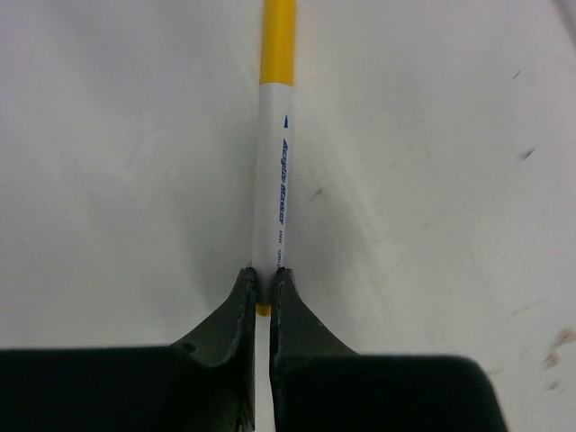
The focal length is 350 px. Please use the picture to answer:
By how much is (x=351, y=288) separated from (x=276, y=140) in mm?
73

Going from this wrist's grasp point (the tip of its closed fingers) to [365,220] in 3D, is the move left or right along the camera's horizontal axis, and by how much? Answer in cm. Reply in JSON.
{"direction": "right", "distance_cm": 3.9}

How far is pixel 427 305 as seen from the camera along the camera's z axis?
0.529 feet

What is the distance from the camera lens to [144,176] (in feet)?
0.468

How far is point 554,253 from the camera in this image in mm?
160

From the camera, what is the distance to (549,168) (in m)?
0.152

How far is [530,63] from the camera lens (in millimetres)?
142

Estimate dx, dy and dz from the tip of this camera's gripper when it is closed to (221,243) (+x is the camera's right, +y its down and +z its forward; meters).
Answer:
(-0.022, -0.014, 0.002)

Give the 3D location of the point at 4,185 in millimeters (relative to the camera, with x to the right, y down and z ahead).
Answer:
(-117, -13, 140)

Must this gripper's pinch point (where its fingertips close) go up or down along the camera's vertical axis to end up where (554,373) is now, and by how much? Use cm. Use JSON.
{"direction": "down", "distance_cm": 5.3}

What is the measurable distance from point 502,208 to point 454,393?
14.7 cm

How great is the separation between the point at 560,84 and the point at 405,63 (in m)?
0.067

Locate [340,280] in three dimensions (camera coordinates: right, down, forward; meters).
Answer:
(0.021, 0.027, 0.156)

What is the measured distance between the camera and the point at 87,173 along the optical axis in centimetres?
14.1

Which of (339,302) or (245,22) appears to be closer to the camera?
(245,22)

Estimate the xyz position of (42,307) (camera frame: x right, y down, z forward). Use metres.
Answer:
(-0.109, 0.038, 0.150)

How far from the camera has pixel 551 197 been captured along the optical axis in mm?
155

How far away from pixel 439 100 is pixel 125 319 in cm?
16.4

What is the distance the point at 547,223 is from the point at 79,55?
0.684 ft

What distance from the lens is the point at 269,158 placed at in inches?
5.21

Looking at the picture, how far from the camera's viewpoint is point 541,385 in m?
0.174

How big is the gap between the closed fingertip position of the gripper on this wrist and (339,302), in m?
0.033

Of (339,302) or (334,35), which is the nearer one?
(334,35)

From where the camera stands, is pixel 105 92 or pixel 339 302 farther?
pixel 339 302

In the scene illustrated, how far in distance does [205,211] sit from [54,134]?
0.066 m
